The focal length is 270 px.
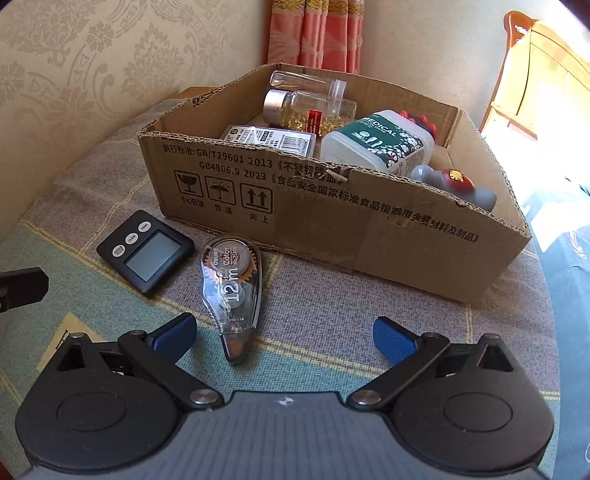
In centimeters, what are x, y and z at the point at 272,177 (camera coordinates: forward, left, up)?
(14.3, 0.7, 4.0)

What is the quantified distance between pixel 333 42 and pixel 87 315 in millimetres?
1006

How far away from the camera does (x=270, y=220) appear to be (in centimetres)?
16.8

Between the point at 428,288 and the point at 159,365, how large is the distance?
0.543 feet

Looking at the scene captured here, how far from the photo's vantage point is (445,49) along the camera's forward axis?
84.7cm

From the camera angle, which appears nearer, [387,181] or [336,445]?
[336,445]

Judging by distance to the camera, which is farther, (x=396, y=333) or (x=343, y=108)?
(x=343, y=108)

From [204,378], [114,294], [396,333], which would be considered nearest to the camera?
[396,333]

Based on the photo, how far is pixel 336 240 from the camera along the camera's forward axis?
6.40 inches

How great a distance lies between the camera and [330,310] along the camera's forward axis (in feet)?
0.543

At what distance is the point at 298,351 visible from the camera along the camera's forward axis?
0.489 feet

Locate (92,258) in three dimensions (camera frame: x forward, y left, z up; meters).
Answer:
(0.179, 0.154, -0.004)

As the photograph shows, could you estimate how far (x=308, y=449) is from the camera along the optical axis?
4.0 centimetres

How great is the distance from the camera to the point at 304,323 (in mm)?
160

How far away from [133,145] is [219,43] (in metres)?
0.407

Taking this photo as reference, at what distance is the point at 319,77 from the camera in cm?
28.0

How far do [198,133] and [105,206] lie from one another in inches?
4.26

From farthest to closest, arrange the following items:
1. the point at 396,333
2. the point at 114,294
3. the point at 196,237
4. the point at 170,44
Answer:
the point at 170,44 > the point at 196,237 > the point at 114,294 > the point at 396,333

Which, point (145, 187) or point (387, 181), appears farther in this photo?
point (145, 187)

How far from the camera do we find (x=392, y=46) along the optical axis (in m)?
0.938

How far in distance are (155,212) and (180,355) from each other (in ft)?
0.470

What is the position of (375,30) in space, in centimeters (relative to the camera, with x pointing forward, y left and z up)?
(90.3, -41.2, 102.4)
